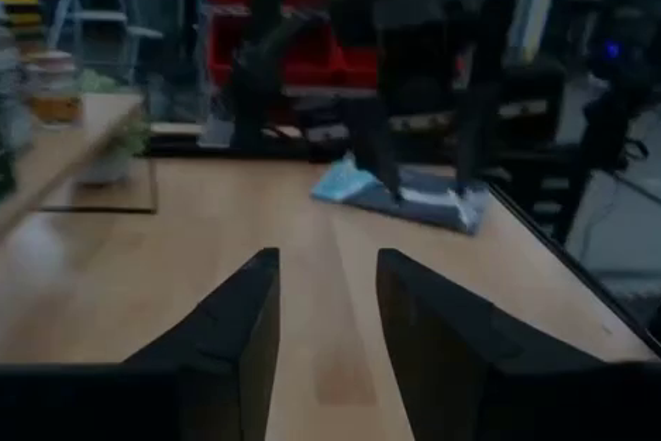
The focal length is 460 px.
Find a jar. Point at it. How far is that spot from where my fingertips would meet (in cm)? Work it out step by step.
Where the fingertips would meet: pixel (332, 272), depth ≈ 11.0 cm
Jar: pixel (55, 103), depth ≈ 37.1 cm
Forward = object depth − fingertip depth = 37.1 − 11.0 = 26.1 cm
Right of the fingertips ≈ -20.1 cm
Down from the fingertips ≈ -9.2 cm
Distance = √(forward² + right² + down²) = √(26.1² + (-20.1)² + (-9.2)²) = 34.2 cm
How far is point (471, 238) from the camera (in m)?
0.535
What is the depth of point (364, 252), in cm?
49.5
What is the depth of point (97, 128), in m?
0.388
